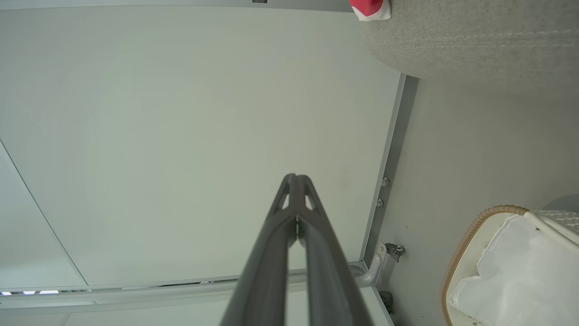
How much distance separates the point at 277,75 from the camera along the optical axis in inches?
23.90

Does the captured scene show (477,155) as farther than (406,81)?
No

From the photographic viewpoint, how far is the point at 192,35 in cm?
54.1

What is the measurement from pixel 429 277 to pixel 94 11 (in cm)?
113.3

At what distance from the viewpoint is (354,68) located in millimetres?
620

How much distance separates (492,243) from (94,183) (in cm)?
99.7

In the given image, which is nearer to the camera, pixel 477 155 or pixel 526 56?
pixel 526 56

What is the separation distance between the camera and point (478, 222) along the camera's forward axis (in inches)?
13.51

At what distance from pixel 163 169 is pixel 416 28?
2.325 ft

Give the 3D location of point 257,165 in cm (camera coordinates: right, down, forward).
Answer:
(-9.9, 1.2, 71.9)

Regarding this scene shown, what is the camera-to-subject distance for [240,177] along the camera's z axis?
729 mm

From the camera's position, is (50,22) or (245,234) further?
(245,234)

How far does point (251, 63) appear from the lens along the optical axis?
58.5 cm

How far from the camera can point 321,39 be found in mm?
579

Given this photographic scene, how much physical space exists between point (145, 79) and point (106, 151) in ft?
0.82

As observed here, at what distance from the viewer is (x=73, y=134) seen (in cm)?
59.9

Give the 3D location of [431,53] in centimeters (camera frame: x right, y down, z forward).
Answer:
(14.5, -11.1, 22.1)

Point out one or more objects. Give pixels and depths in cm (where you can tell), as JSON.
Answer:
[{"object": "shirt", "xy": [371, 8]}, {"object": "seat", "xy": [474, 40], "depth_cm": 16.5}]
